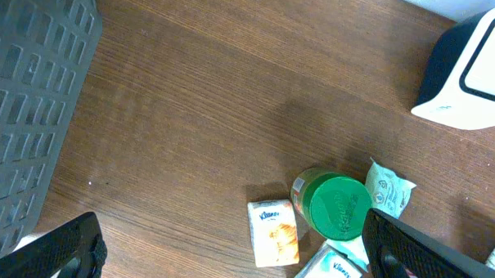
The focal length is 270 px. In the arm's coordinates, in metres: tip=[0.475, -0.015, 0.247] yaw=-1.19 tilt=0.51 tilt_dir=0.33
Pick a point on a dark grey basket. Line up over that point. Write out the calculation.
Dark grey basket: at (38, 23)
Where the gripper would land: (228, 168)
Gap right in the picture ≈ -0.164 m
Gap up in the picture ≈ 0.133 m
Picture right, in the arm's axes = (cos(yaw), sin(yaw)) = (cos(-1.19), sin(-1.19)) = (0.372, -0.928)
Picture up, in the arm's axes = (-sin(yaw), cos(yaw)) = (0.928, 0.372)
Move = gap right × picture right + gap up × picture up = -0.164 × (0.372, -0.928) + 0.133 × (0.928, 0.372) = (0.062, 0.202) m
Goal = tip + move = (0.475, -0.015) + (0.062, 0.202) = (0.537, 0.187) m
Distance to move = √(0.062² + 0.202²) = 0.211 m
Already lined up (within 0.02 m)? 0.211 ≥ 0.02, so no
